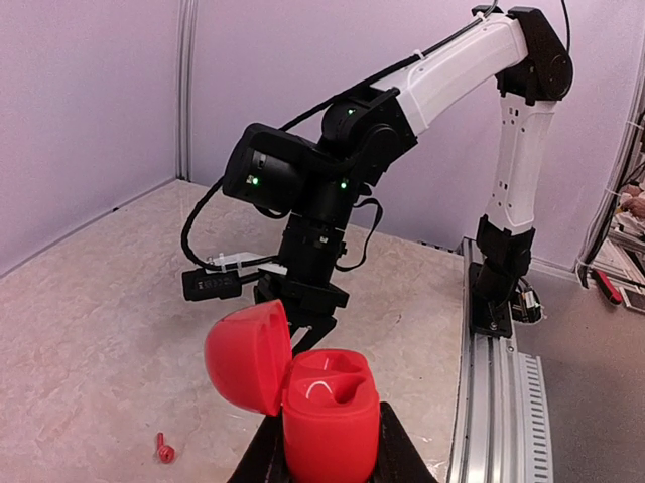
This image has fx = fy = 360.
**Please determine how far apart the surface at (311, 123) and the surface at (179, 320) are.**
That's roughly 0.508 m.

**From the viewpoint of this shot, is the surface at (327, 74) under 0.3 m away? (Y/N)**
N

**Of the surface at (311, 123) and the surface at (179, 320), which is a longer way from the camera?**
The more distant is the surface at (311, 123).

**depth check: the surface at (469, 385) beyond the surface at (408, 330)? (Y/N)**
N

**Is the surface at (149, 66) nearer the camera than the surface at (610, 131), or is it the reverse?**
Looks like the surface at (610, 131).

